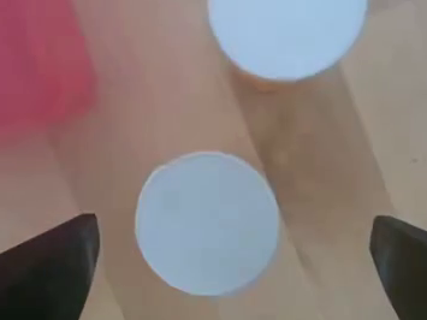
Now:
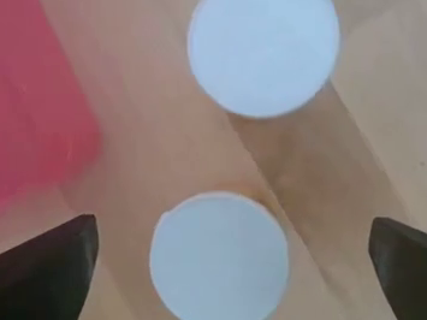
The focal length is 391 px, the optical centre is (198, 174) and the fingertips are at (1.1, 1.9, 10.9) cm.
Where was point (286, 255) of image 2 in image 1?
[277, 230]
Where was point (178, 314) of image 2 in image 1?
[160, 268]
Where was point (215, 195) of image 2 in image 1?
[216, 154]
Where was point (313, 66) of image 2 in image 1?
[336, 36]
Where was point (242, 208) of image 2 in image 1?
[241, 170]
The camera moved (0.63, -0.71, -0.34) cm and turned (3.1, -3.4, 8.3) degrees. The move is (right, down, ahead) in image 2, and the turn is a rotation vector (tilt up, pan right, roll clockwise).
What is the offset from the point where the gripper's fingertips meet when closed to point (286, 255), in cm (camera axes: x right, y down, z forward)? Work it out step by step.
Match in image 1: (277, 230)
Lens distortion: small
With the camera's turn undone = (277, 230) rotated by (-3.1, 3.4, -8.3) degrees = (311, 239)
Shift in x = 311 − 286 = 25 px
Pixels from centre = 311 − 198 = 113 px
Depth = (focal length × move right − pixels from centre × move ahead) ÷ shift = (391 × 0.63 − 113 × (-0.34)) ÷ 25 = (246.33 − (-38.42)) ÷ 25 = 284.75 ÷ 25 = 11.4 cm
Right of the camera = (x − centre x) × depth ÷ focal length = (286 − 198) × 11.4 ÷ 391 = 2.6 cm
Down from the camera = (y − centre y) × depth ÷ focal length = (255 − 174) × 11.4 ÷ 391 = 2.4 cm
From the fingertips = (right, down, depth) − fingertips = (2.6, 2.4, 11.4) − (1.1, 1.9, 10.9) = (1.5, 0.5, 0.5) cm
Between the fingers? yes
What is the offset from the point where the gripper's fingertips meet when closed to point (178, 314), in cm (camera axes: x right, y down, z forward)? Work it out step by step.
Match in image 1: (160, 268)
Lens distortion: small
With the camera's turn undone = (160, 268) rotated by (-3.1, 3.4, -8.3) degrees = (199, 293)
Shift in x = 199 − 178 = 21 px
Pixels from centre = 199 − 198 = 1 px
Depth = (focal length × move right − pixels from centre × move ahead) ÷ shift = (391 × 0.63 − 1 × (-0.34)) ÷ 21 = (246.33 − (-0.34)) ÷ 21 = 246.67 ÷ 21 = 11.7 cm
Right of the camera = (x − centre x) × depth ÷ focal length = (178 − 198) × 11.7 ÷ 391 = -0.6 cm
Down from the camera = (y − centre y) × depth ÷ focal length = (314 − 174) × 11.7 ÷ 391 = 4.2 cm
From the fingertips = (right, down, depth) − fingertips = (-0.6, 4.2, 11.7) − (1.1, 1.9, 10.9) = (-1.7, 2.3, 0.8) cm
Between the fingers? no
